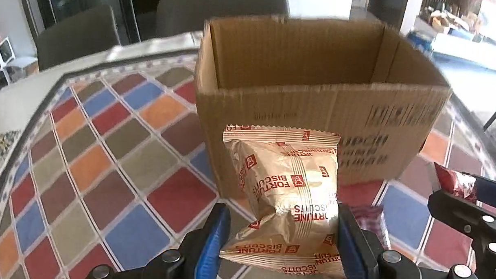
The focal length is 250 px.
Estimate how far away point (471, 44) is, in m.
1.801
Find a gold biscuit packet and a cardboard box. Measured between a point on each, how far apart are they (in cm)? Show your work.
Gold biscuit packet: at (287, 169), depth: about 11.8 cm
Cardboard box: at (350, 78), depth: about 34.1 cm
Offset across the image: about 14.4 cm
Depth offset = 34.1 - 11.8 = 22.3 cm
Distance = sqrt(offset across the image^2 + depth offset^2) = sqrt(14.4^2 + 22.3^2) = 26.5 cm
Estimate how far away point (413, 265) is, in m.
0.069
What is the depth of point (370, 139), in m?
0.225
